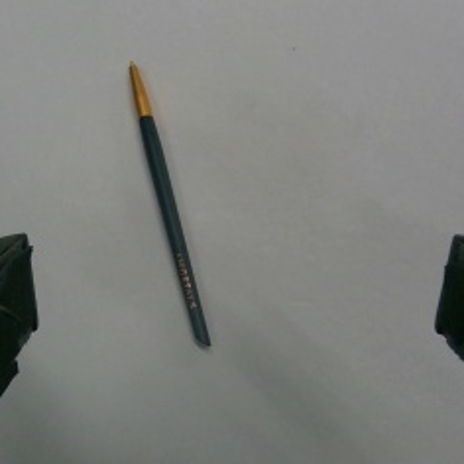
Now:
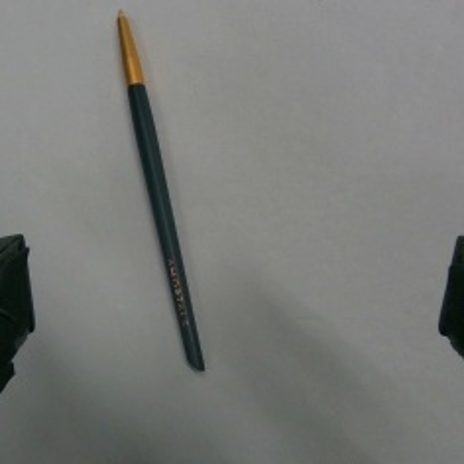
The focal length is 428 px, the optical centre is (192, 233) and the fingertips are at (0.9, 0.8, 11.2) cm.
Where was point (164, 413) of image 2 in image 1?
[174, 385]
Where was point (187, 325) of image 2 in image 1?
[195, 307]
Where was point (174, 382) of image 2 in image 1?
[183, 357]
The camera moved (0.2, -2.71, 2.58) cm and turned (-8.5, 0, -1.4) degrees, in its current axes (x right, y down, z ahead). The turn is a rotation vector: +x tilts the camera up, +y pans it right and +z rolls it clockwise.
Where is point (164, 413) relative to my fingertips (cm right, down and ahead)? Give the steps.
Same point in image 1: (174, 385)
Lens distortion: small
Without the rotation = (174, 385) rotated by (8.5, 0, 1.4) degrees = (172, 316)
Parallax in y = 316 - 413 = -97 px
Pixels from centre = 316 - 233 = 83 px
Depth = (focal length · move down - pixels from centre · move ahead) / parallax = (428 · (-2.71) - 83 · 2.58) / (-97) = (-1159.88 - 214.14) / (-97) = -1374.02 / (-97) = 14.2 cm
Right of the camera = (x - centre x) · depth / focal length = (164 - 192) · 14.2 / 428 = -0.9 cm
Down from the camera = (y - centre y) · depth / focal length = (413 - 233) · 14.2 / 428 = 6.0 cm
From the fingertips = (right, down, depth) - fingertips = (-0.9, 6.0, 14.2) - (0.9, 0.8, 11.2) = (-1.8, 5.2, 3.0) cm
If I closed now, would that point be between the fingertips? no
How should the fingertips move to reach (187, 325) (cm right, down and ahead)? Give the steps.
Same point in image 1: (195, 307)
Lens distortion: small
Without the rotation = (195, 307) rotated by (8.5, 0, 1.4) degrees = (194, 243)
Parallax in y = 243 - 325 = -82 px
Pixels from centre = 243 - 233 = 10 px
Depth = (focal length · move down - pixels from centre · move ahead) / parallax = (428 · (-2.71) - 10 · 2.58) / (-82) = (-1159.88 - 25.8) / (-82) = -1185.68 / (-82) = 14.5 cm
Right of the camera = (x - centre x) · depth / focal length = (187 - 192) · 14.5 / 428 = -0.2 cm
Down from the camera = (y - centre y) · depth / focal length = (325 - 233) · 14.5 / 428 = 3.1 cm
From the fingertips = (right, down, depth) - fingertips = (-0.2, 3.1, 14.5) - (0.9, 0.8, 11.2) = (-1.1, 2.3, 3.3) cm
If I closed now, would that point be between the fingertips? no
